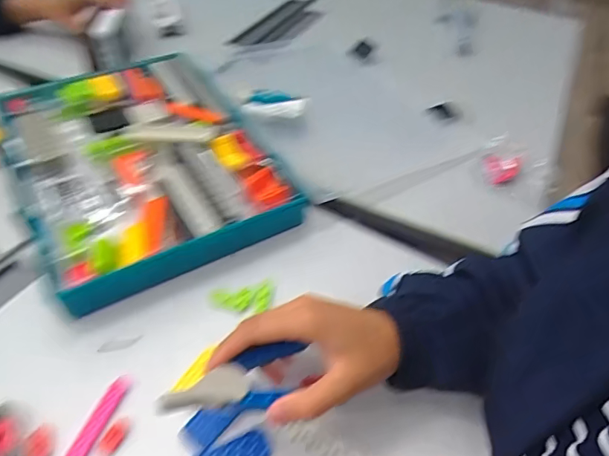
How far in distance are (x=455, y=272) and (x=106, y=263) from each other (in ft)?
1.015

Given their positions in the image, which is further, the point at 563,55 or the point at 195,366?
the point at 563,55

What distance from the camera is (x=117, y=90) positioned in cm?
58.9

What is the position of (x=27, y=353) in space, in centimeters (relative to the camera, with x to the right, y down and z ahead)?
(-23.0, 10.5, 38.0)

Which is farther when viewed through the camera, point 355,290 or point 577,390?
point 355,290

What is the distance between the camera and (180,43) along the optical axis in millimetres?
855

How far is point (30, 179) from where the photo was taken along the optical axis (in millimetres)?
513

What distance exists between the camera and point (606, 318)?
205 mm

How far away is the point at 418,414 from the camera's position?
1.199ft

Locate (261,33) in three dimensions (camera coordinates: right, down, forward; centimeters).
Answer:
(-7.5, -33.7, 79.5)

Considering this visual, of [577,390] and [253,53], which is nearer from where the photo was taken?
[577,390]

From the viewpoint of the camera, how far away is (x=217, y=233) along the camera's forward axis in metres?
0.437

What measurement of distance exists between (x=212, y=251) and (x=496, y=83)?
2.072 ft

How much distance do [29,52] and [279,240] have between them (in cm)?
58.8

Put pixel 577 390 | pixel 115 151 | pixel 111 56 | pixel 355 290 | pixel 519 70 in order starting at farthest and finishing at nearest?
pixel 519 70
pixel 111 56
pixel 115 151
pixel 355 290
pixel 577 390

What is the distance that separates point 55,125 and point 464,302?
0.510 m

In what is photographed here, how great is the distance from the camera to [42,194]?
1.670 feet

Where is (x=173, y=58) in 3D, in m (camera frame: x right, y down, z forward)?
(-0.187, -0.243, 0.657)

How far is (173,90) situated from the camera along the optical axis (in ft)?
2.048

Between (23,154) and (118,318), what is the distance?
0.242 metres

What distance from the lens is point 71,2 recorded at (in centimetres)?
82.7

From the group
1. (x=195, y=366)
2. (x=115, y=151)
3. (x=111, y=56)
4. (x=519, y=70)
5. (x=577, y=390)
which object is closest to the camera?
(x=577, y=390)

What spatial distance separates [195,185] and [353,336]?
0.247 metres
